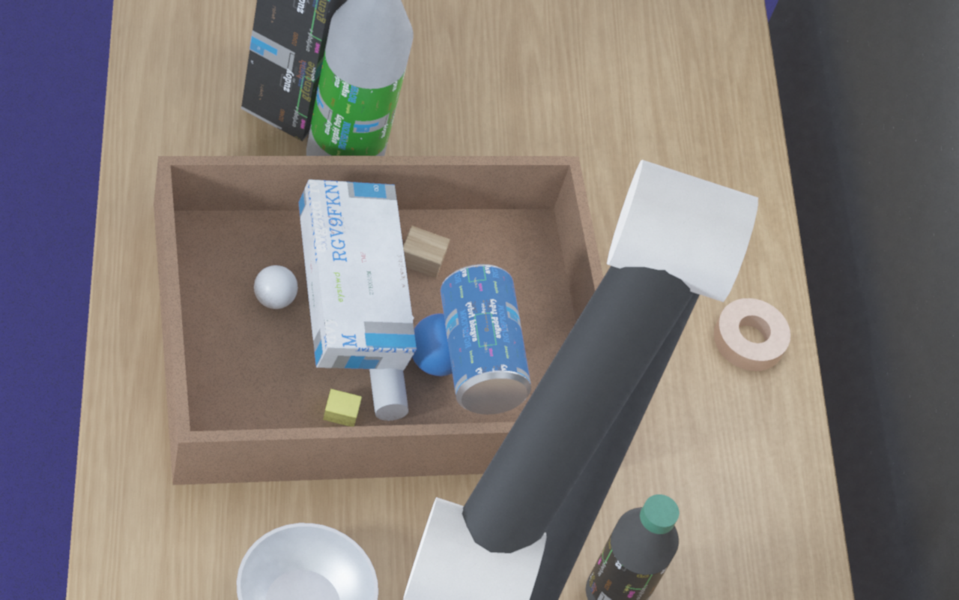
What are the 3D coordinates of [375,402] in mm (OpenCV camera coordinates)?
(-93, 92, 1850)

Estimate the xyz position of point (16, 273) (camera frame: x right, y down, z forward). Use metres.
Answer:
(-0.591, -0.034, 2.638)

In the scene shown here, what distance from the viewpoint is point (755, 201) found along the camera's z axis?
1.239 m

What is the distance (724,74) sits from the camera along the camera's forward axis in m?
2.177

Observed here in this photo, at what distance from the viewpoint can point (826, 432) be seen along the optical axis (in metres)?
1.950

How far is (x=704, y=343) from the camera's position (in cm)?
198.1

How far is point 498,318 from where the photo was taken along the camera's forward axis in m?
1.805

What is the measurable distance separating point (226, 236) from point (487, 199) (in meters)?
0.256

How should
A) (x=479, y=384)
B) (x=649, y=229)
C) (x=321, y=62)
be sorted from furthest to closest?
(x=321, y=62) > (x=479, y=384) > (x=649, y=229)

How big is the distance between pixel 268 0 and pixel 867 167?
2.082ft

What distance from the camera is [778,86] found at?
7.852 ft

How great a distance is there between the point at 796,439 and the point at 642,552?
0.297 metres

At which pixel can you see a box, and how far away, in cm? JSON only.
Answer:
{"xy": [356, 276], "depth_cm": 185.4}

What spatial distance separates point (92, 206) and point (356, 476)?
1015mm

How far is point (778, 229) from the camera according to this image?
6.806 ft

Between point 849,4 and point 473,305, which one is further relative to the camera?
point 849,4

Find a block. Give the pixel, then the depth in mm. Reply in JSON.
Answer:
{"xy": [425, 251], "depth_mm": 1944}

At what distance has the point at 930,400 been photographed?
1887 mm

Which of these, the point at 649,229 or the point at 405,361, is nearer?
the point at 649,229
